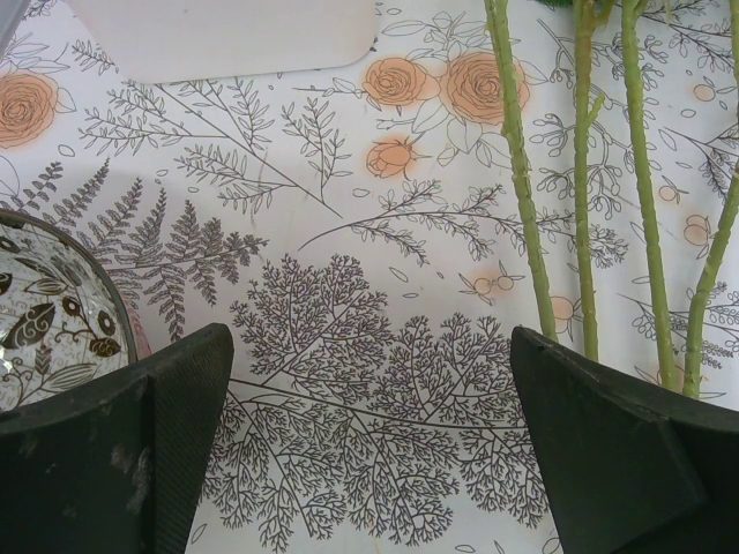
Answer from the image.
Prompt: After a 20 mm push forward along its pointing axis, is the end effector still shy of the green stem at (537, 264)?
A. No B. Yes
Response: B.

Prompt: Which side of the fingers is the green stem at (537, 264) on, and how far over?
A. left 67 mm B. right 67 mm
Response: B.

